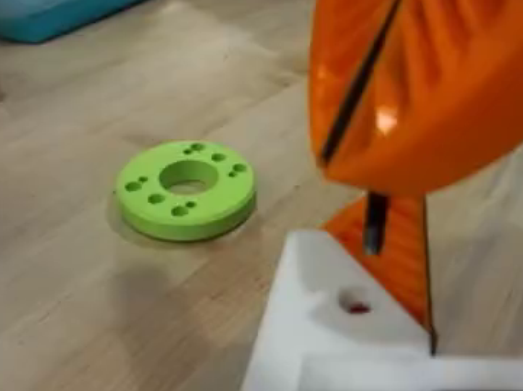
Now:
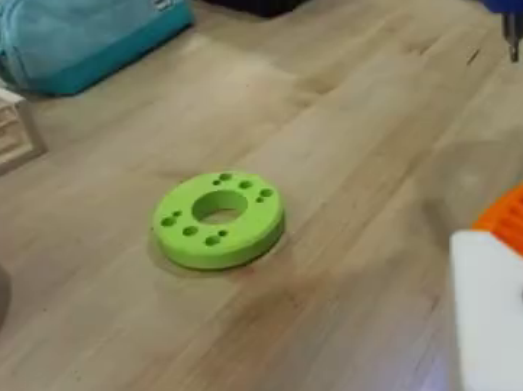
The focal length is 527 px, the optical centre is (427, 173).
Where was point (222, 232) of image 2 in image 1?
[190, 203]
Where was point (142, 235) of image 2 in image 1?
[102, 198]
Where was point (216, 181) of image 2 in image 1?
[187, 150]
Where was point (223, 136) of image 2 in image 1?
[197, 106]
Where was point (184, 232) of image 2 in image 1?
[149, 199]
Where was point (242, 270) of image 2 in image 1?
[208, 244]
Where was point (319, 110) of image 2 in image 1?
[298, 91]
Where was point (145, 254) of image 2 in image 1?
[104, 218]
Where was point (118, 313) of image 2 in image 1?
[69, 277]
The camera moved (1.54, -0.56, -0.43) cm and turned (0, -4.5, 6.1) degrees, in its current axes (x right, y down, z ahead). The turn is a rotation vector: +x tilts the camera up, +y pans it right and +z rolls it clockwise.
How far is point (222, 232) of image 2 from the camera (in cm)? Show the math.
Match in image 1: (190, 203)
Lens distortion: small
With the camera's turn undone = (190, 203) rotated by (0, 4.5, -6.1) degrees = (242, 224)
Parallax in x = 242 - 222 = 20 px
Pixels from centre = 242 - 427 = -185 px
Depth = (focal length * move right - pixels from centre * move ahead) / parallax = (527 * 1.54 - (-185) * (-0.43)) / 20 = (811.58 - 79.55) / 20 = 732.03 / 20 = 36.6 cm
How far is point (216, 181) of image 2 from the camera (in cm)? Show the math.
Match in image 1: (187, 150)
Lens distortion: small
With the camera's turn undone = (187, 150) rotated by (0, 4.5, -6.1) degrees = (234, 173)
Parallax in x = 234 - 216 = 18 px
Pixels from centre = 234 - 427 = -193 px
Depth = (focal length * move right - pixels from centre * move ahead) / parallax = (527 * 1.54 - (-193) * (-0.43)) / 18 = (811.58 - 82.99) / 18 = 728.59 / 18 = 40.5 cm
